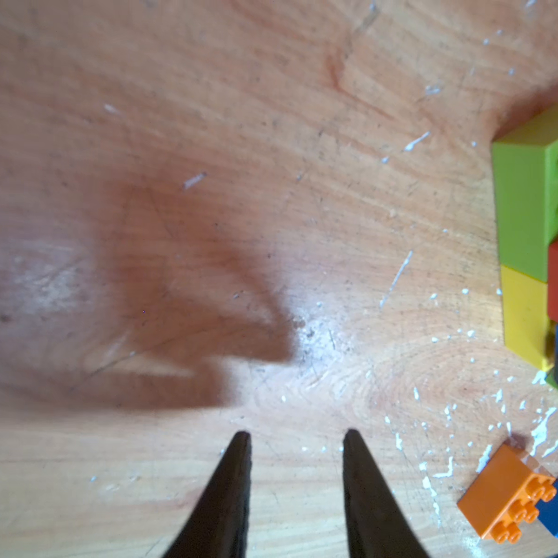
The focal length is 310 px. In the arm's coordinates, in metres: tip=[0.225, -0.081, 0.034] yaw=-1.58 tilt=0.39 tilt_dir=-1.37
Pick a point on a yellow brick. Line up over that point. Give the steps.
Yellow brick: at (528, 326)
Where the gripper would land: (274, 398)
Error right in the picture ≈ 0.110 m
Error up in the picture ≈ 0.011 m
Picture right, in the arm's axes = (cos(yaw), sin(yaw)) = (cos(-1.58), sin(-1.58)) = (-0.009, -1.000)
Picture up, in the arm's axes = (-sin(yaw), cos(yaw)) = (1.000, -0.009)
Move = error right * picture right + error up * picture up = 0.110 * (-0.009, -1.000) + 0.011 * (1.000, -0.009) = (0.010, -0.110) m
Goal = tip + move = (0.225, -0.081) + (0.010, -0.110) = (0.235, -0.191) m
Length of the move = sqrt(0.010^2 + (-0.110)^2) = 0.110 m
Lined up to begin with (within 0.02 m)? 0.110 >= 0.02, so no
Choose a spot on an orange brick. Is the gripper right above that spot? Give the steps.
Orange brick: at (513, 483)
Where the gripper would land: (274, 398)
Error right in the picture ≈ 0.134 m
Error up in the picture ≈ -0.090 m
Picture right, in the arm's axes = (cos(yaw), sin(yaw)) = (cos(-1.58), sin(-1.58)) = (-0.009, -1.000)
Picture up, in the arm's axes = (-sin(yaw), cos(yaw)) = (1.000, -0.009)
Move = error right * picture right + error up * picture up = 0.134 * (-0.009, -1.000) + (-0.090) * (1.000, -0.009) = (-0.091, -0.133) m
Goal = tip + move = (0.225, -0.081) + (-0.091, -0.133) = (0.134, -0.214) m
Length of the move = sqrt((-0.091)^2 + (-0.133)^2) = 0.161 m
Lined up (within 0.02 m)? 0.161 >= 0.02, so no
